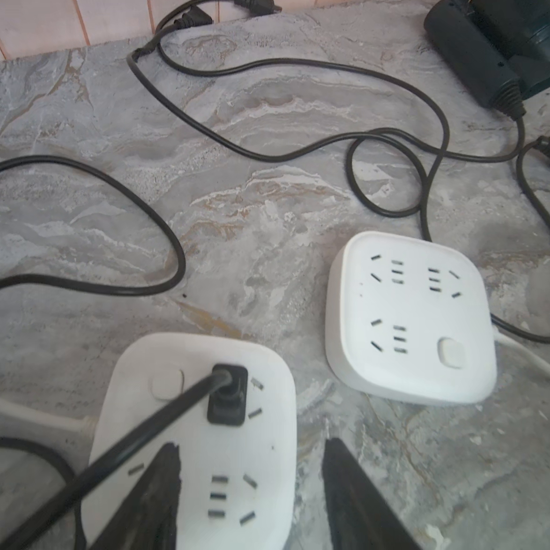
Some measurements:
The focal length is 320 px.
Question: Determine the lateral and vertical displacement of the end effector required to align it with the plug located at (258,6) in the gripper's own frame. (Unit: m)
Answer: 0.008 metres right, 0.181 metres up.

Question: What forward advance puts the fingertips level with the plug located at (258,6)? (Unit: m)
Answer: 0.378 metres forward.

